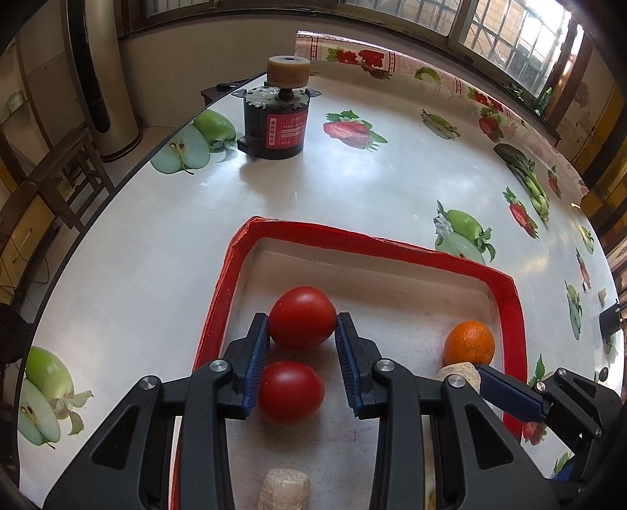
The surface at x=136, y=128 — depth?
Its depth is about 130.2 cm.

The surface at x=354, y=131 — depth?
Its depth is about 24.9 cm.

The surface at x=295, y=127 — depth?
Its depth is about 18.6 cm.

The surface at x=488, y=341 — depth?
Its depth is about 10.6 cm.

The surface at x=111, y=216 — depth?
Its depth is about 13.6 cm.

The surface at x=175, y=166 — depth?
Its depth is about 17.4 cm.

